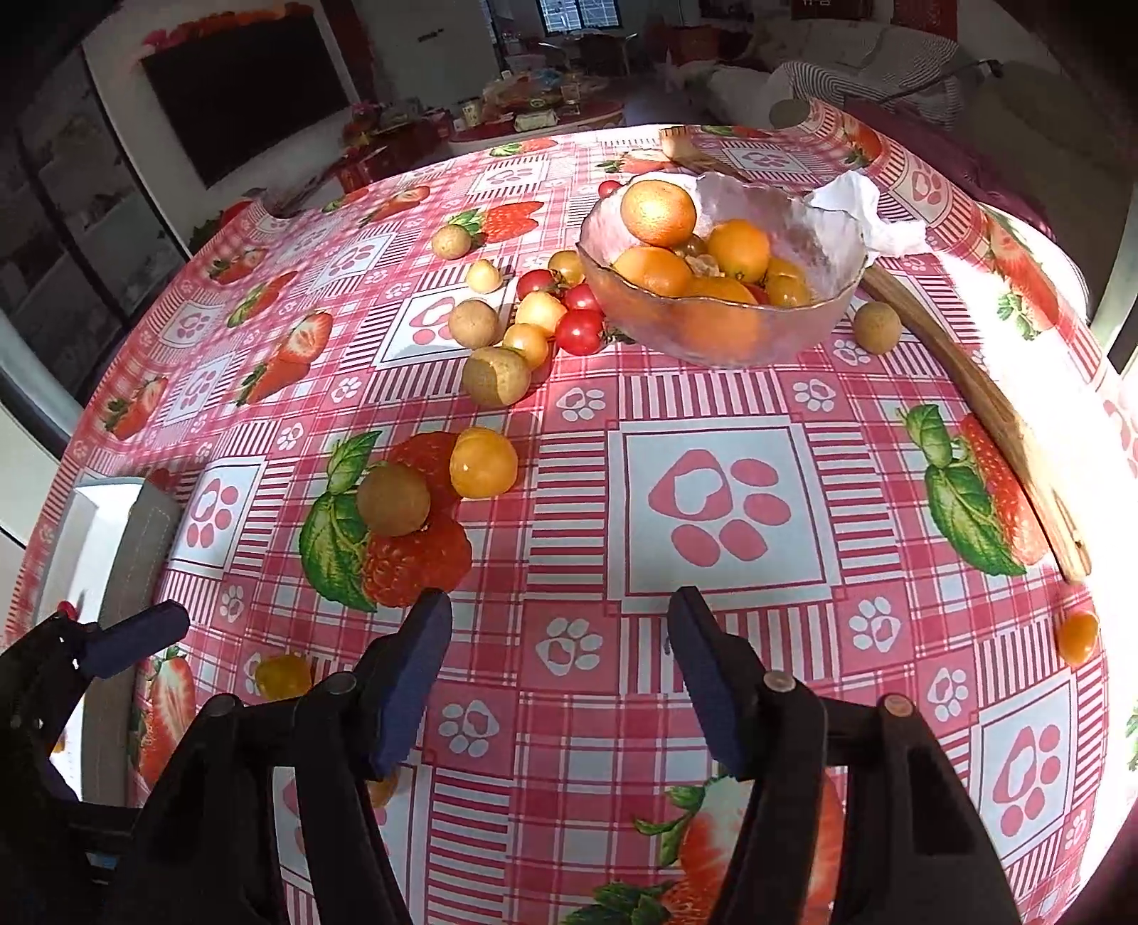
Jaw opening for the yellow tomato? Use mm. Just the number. 24
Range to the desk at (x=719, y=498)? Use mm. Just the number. 140
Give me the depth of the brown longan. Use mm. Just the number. 142
